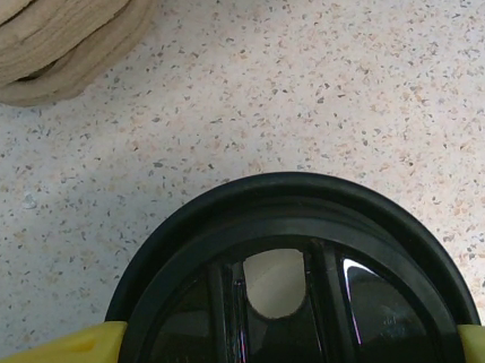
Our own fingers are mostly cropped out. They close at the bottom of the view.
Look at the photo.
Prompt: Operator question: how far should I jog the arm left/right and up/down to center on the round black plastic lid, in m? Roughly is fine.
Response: left: 0.00m, up: 0.02m

